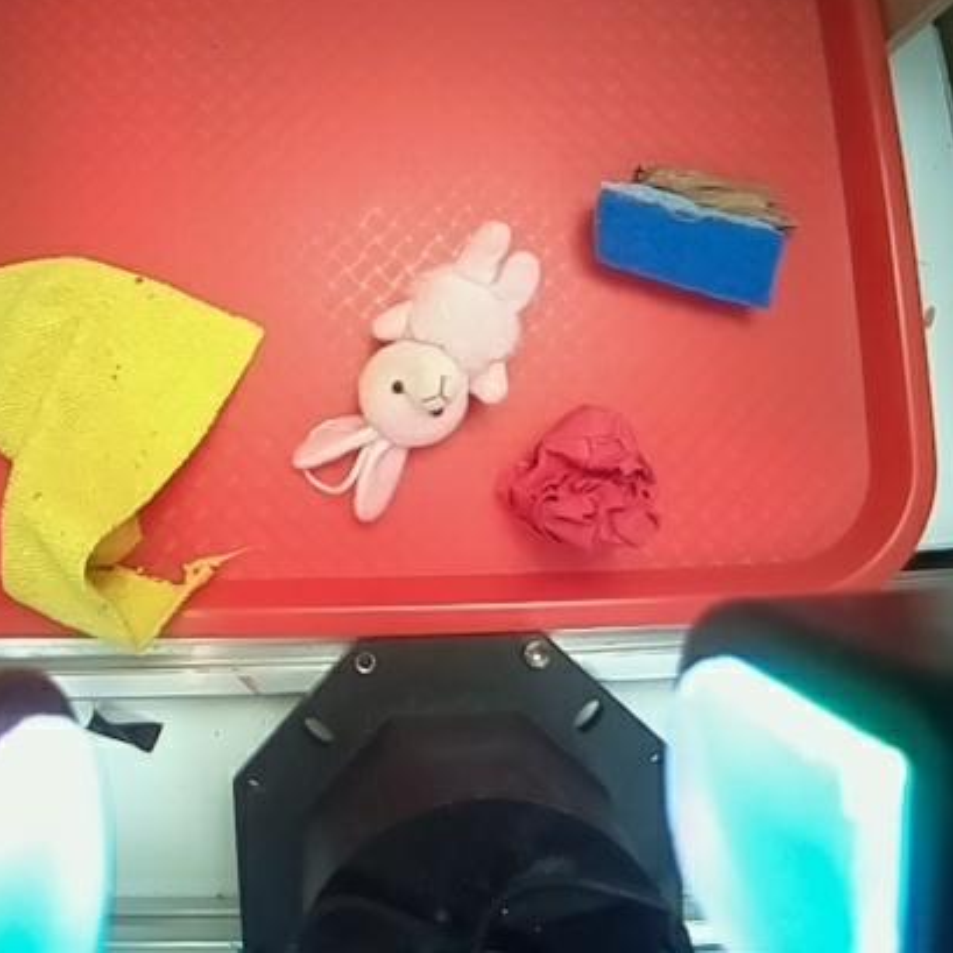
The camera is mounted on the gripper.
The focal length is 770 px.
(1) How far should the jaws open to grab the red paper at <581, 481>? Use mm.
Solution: Approx. 47 millimeters
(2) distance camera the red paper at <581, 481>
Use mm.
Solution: Approx. 255 millimeters
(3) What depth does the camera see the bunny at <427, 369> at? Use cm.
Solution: Approx. 25.1 centimeters
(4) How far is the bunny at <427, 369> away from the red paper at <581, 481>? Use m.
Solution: Approx. 0.063 meters
